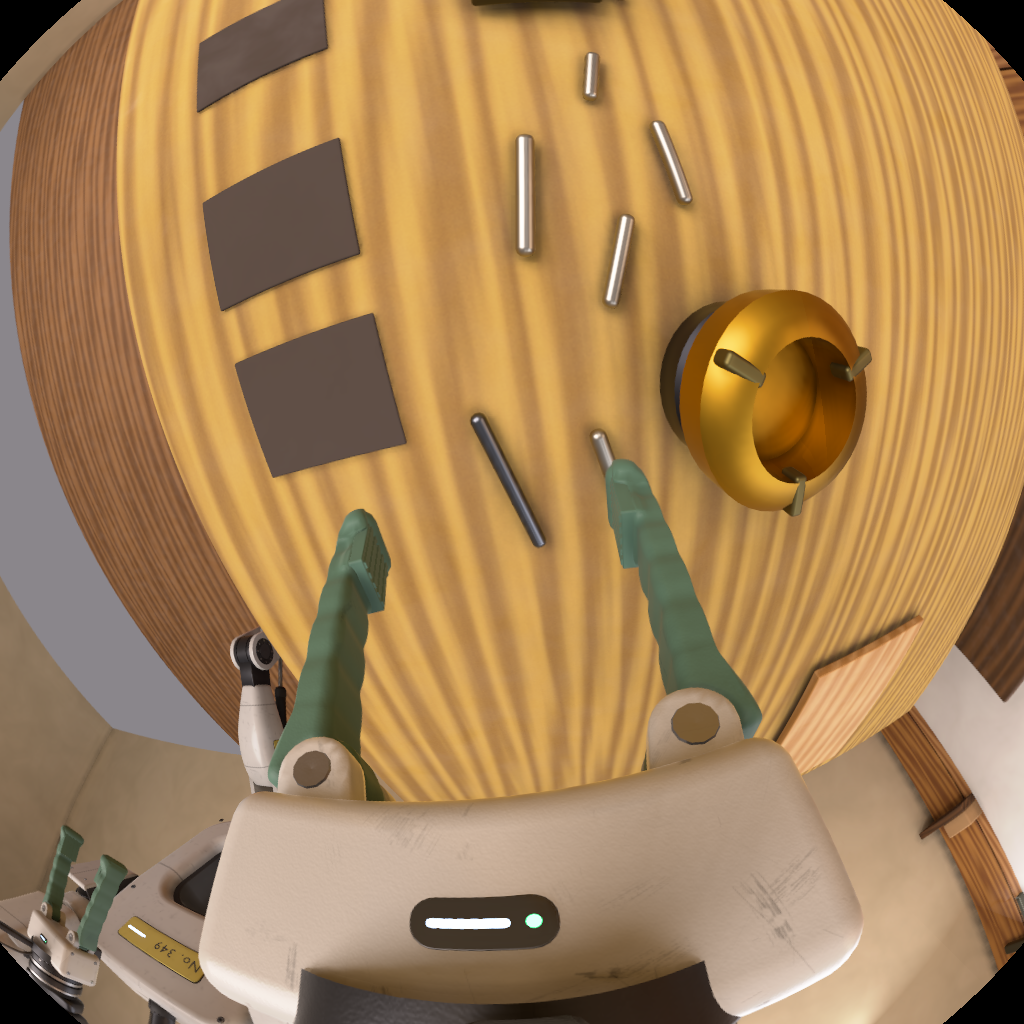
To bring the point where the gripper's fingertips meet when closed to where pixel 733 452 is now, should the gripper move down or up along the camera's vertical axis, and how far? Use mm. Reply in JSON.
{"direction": "up", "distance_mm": 34}

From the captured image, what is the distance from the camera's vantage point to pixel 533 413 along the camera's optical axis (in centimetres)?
25.8

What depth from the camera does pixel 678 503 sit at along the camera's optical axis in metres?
0.296

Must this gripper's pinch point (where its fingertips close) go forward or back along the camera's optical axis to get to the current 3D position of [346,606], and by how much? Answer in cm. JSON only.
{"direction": "back", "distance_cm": 5.4}

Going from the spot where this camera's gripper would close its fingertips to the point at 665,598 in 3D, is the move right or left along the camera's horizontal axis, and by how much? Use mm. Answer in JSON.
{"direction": "right", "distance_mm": 49}

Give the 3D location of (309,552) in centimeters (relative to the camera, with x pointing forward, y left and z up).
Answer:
(29.7, 16.3, -3.3)

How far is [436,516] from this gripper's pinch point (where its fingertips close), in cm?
12.1

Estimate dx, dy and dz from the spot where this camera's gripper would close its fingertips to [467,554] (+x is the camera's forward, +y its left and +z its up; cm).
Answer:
(12.9, 2.5, -3.0)

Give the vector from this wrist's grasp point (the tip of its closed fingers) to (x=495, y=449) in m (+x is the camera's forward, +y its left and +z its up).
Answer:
(0.081, 0.002, 0.043)

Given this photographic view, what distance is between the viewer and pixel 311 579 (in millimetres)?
309

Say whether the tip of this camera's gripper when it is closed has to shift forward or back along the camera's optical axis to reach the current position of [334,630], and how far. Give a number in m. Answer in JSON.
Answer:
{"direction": "back", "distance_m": 0.068}

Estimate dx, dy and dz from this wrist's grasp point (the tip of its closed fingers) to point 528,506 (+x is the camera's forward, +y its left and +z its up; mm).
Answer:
(103, -20, 6)

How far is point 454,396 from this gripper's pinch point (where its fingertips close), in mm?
110

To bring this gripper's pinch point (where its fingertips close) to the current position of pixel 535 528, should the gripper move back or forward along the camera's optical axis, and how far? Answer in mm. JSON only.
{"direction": "forward", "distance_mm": 109}

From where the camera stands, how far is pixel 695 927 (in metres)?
0.025

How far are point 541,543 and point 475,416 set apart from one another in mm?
104

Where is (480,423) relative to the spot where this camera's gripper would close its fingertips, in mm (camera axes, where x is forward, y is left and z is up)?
(72, 11, 58)

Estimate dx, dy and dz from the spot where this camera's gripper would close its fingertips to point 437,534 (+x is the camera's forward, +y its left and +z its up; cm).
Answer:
(11.9, 4.7, -1.4)
